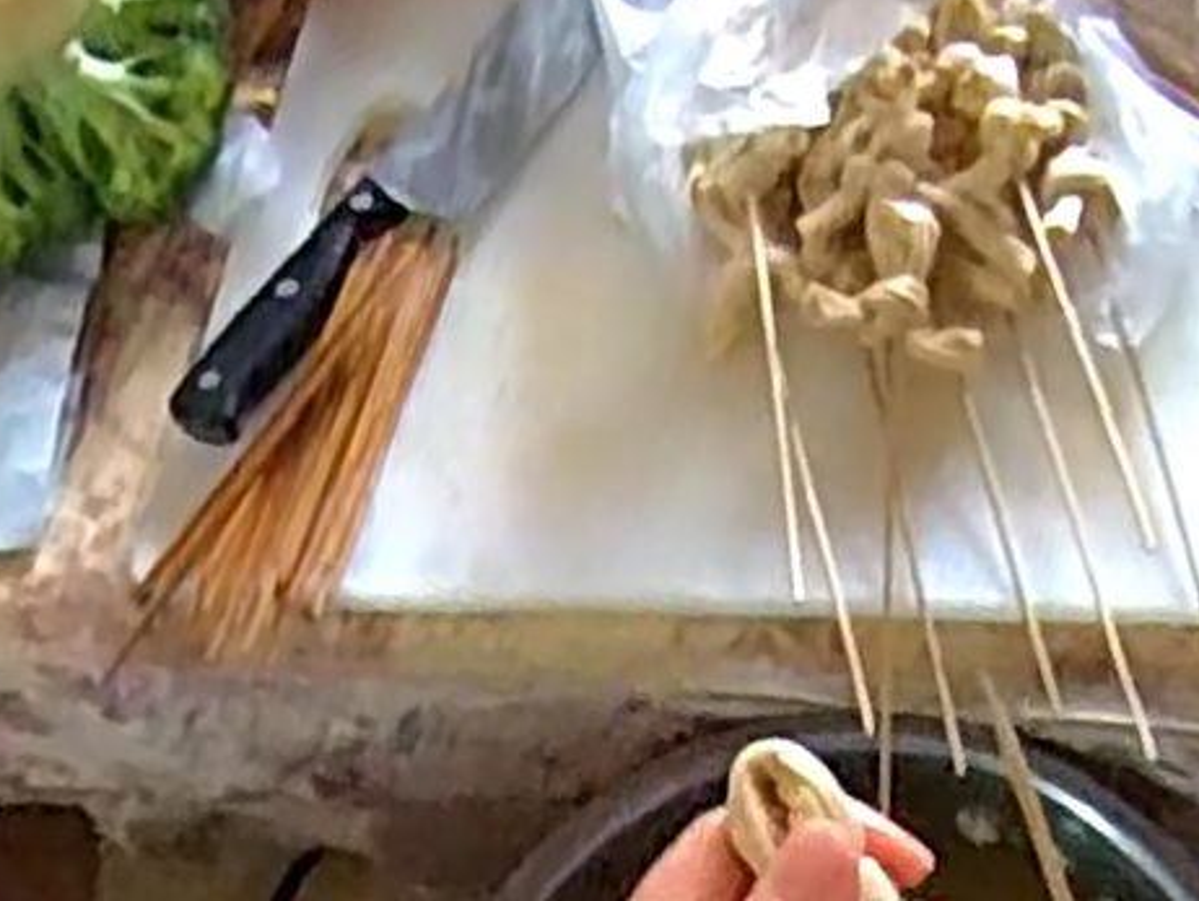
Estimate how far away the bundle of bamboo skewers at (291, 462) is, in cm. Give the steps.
Edges: (413, 223), (108, 681)
Real span ≈ 17.1 cm
Span in the image = sqrt((413 - 108)^2 + (681 - 223)^2) = 550 px
Focal length ≈ 1850 px
Depth = focal length * real span / span in the image = 1850 * 17.1 / 550 = 57.5 cm
